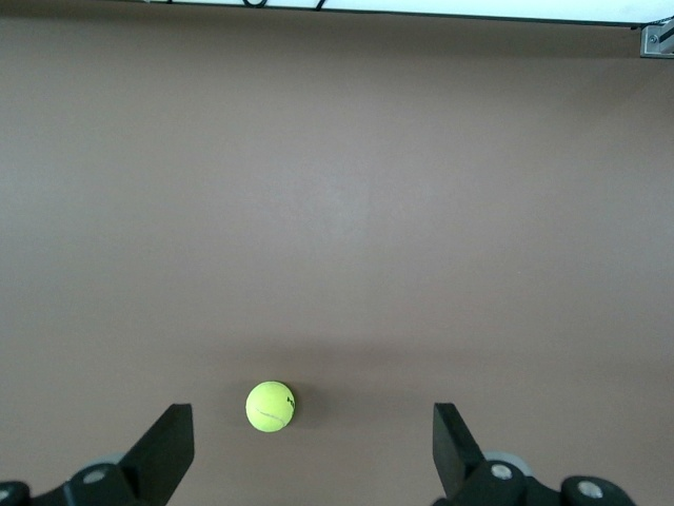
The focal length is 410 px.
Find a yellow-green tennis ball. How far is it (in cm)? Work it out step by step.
Position in the image: (270, 403)
Edge pixels: (270, 382), (270, 431)
Apparent span = 431 - 382 = 49 px
Physical span ≈ 6.2 cm
Distance from the camera = focal length · physical span / apparent span = 410 · 6.2 / 49 = 51.9 cm
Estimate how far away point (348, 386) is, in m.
0.582
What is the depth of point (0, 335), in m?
0.591
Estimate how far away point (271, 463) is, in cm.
58.4
